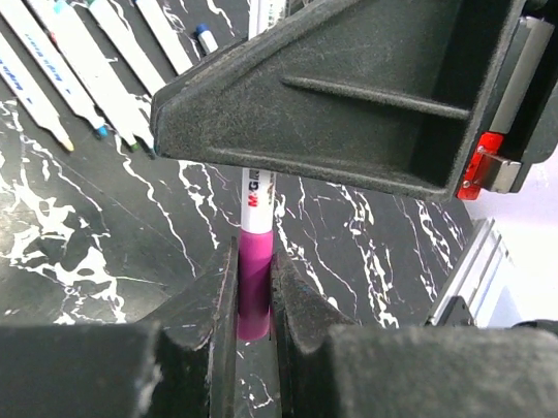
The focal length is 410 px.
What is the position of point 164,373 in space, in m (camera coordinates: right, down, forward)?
(-0.013, 0.018, 0.044)

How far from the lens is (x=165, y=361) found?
4.2 centimetres

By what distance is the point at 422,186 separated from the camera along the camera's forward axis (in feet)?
0.367

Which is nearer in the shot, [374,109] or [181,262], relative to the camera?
[374,109]

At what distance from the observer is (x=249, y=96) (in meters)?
0.100

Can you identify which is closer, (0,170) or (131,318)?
(0,170)

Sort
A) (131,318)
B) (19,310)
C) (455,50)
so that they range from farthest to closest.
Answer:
(131,318) > (19,310) > (455,50)

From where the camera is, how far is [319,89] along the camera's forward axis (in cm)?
10.2

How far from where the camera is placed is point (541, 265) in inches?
24.93

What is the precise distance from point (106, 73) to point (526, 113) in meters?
0.237

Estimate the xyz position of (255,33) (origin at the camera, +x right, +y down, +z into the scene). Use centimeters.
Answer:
(-0.6, -4.6, 10.4)

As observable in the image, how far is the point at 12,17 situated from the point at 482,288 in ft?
1.979

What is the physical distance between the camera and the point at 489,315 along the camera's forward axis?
56.9 cm

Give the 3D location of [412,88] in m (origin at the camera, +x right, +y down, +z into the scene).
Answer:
(0.037, -0.033, 0.112)

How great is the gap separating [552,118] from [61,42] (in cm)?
25.5

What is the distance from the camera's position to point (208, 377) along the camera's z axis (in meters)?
0.064

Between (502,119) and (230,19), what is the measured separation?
30.5cm

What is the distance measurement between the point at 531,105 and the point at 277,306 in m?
0.083

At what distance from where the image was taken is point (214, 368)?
0.237ft

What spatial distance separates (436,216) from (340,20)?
47.8 cm

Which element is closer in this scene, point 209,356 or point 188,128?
point 209,356

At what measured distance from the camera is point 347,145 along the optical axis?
11.4cm

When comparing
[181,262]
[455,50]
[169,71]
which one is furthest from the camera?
[169,71]
